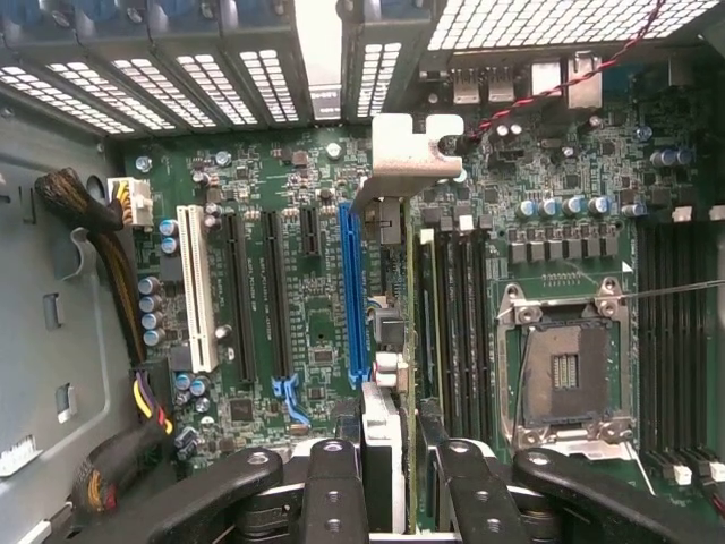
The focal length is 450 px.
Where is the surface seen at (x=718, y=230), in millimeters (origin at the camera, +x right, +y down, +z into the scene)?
(201, -26, 248)

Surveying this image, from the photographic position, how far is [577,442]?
0.808ft

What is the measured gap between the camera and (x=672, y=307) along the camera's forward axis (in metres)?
0.250

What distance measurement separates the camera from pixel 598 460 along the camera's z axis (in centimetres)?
25.6

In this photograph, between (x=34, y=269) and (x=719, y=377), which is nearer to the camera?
(x=34, y=269)

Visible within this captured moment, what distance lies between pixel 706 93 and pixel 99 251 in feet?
1.079

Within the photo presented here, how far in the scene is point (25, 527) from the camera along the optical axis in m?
0.156

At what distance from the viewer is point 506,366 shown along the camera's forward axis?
0.814 ft

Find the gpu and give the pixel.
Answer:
(387, 425)

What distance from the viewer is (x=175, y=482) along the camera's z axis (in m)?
0.220

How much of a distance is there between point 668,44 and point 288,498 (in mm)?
253

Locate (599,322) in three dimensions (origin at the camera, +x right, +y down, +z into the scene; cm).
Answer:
(13.4, 2.5, 24.8)

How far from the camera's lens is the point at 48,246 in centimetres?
18.0

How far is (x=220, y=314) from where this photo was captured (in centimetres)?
24.0

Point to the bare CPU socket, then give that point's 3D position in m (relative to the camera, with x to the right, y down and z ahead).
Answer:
(563, 368), at (0.114, 0.051, 0.250)

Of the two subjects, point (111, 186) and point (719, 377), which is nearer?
point (111, 186)

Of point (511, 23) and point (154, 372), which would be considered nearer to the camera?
point (511, 23)

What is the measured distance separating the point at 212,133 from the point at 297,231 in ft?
0.223

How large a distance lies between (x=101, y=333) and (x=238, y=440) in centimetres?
9.1
